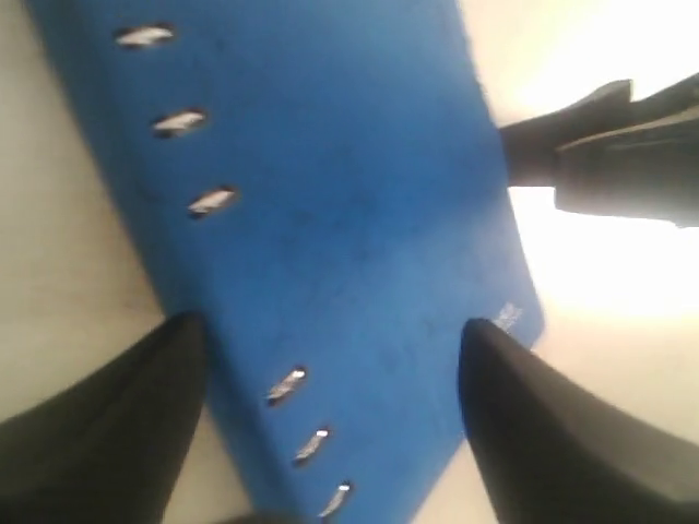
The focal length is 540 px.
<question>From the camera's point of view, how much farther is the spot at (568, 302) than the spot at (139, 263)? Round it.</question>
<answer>6 inches</answer>
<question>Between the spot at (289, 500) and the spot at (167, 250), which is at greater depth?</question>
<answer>the spot at (289, 500)</answer>
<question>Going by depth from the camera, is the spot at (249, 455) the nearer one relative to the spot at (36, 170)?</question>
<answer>no</answer>
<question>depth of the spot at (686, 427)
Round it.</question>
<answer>16 inches</answer>
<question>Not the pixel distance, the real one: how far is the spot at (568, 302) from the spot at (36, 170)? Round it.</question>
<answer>10 inches</answer>
